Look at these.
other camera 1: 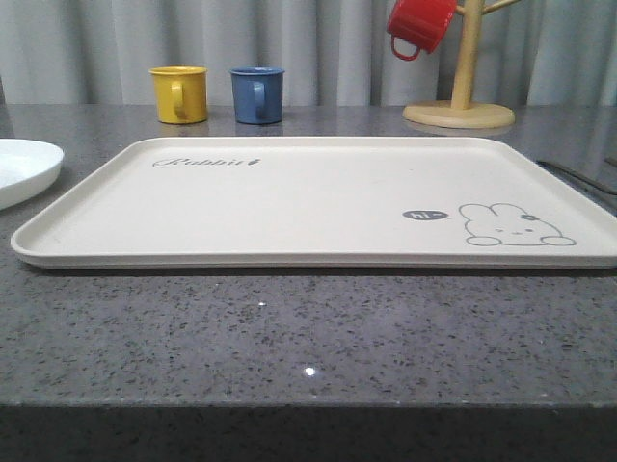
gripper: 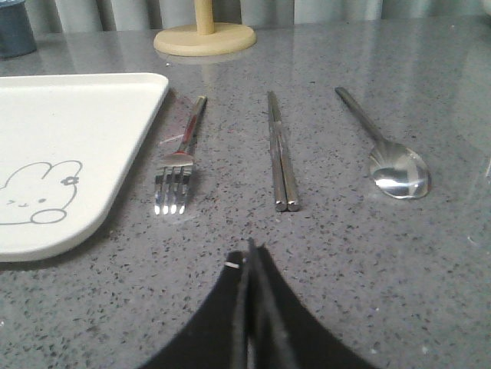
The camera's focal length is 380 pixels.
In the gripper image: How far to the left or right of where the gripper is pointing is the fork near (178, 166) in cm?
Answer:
left 4.6cm
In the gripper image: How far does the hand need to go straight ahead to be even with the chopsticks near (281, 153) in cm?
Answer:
16.5cm
